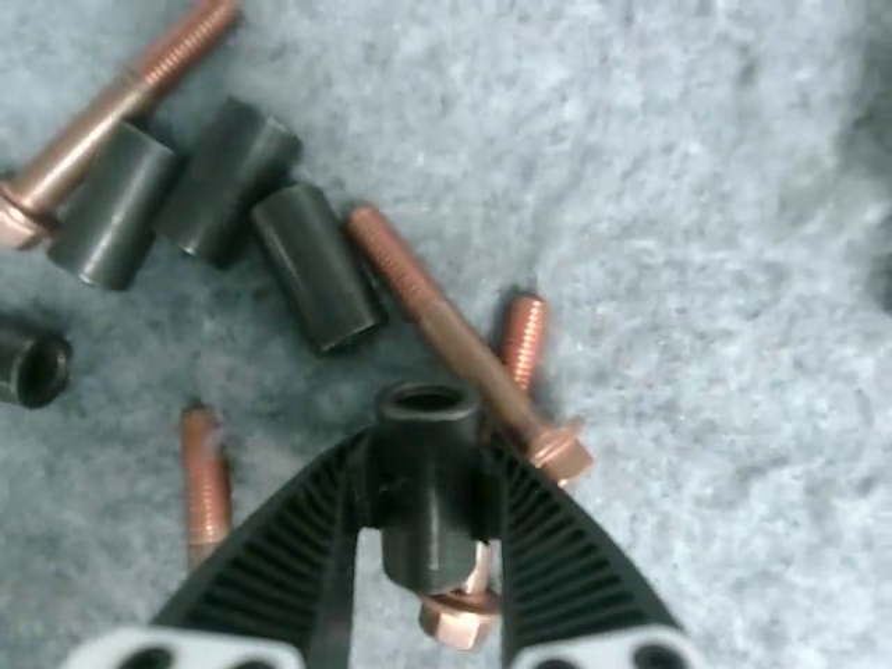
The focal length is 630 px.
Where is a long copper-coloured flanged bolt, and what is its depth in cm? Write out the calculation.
Position in the image: (552, 449)
Edge pixels: (349, 221), (580, 472)
Apparent span = √((580 − 349)² + (472 − 221)²) = 341 px
True span ≈ 7.3 cm
Depth = focal length × true span / apparent span = 630 × 7.3 / 341 = 13.5 cm
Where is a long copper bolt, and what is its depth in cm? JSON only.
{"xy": [209, 498], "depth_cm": 13.9}
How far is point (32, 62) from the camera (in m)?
0.148
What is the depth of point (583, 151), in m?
0.141
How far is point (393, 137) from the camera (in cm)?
14.3
